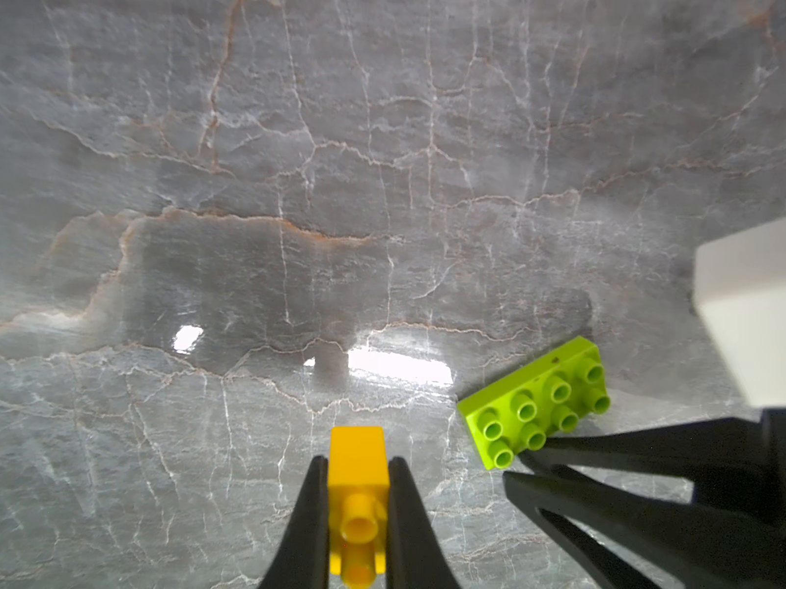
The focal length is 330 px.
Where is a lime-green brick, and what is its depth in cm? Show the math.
Location: (537, 401)
Opposite edges: (474, 439), (603, 368)
Apparent span = sqrt((603 - 474)^2 + (439 - 368)^2) = 147 px
Actual span ≈ 6.4 cm
Distance = focal length * actual span / apparent span = 330 * 6.4 / 147 = 14.4 cm
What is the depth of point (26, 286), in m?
0.106
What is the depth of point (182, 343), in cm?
11.9
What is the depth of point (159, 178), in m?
0.104
